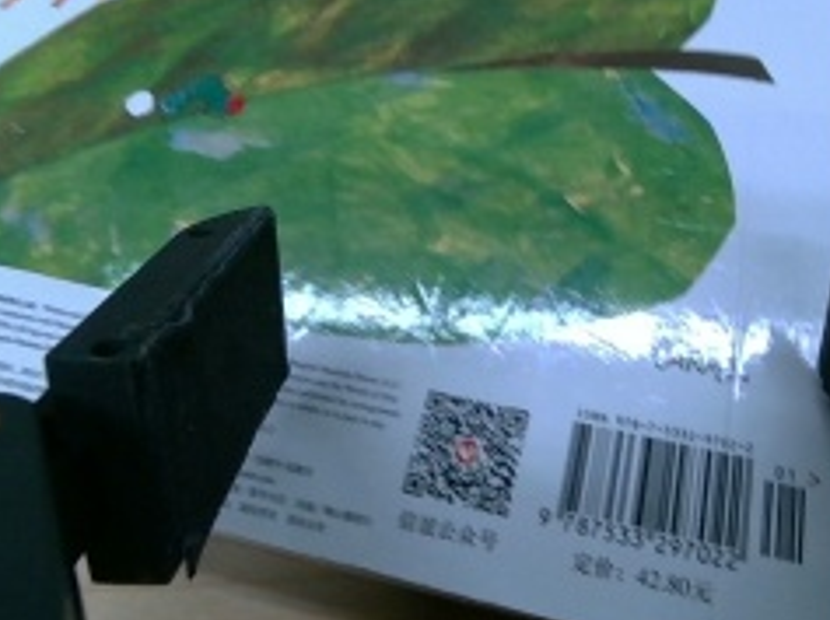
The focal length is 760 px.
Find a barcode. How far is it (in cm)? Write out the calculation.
Position in the image: (663, 488)
Edge pixels: (568, 471), (746, 507)
Size in the image = √((746 - 568)² + (507 - 471)²) = 182 px
Physical size ≈ 2.3 cm
Distance = focal length × physical size / size in the image = 760 × 2.3 / 182 = 9.6 cm
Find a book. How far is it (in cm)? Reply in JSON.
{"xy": [520, 89], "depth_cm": 13.5}
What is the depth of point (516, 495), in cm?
9.9
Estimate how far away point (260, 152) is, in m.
0.129
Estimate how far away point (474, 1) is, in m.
0.147
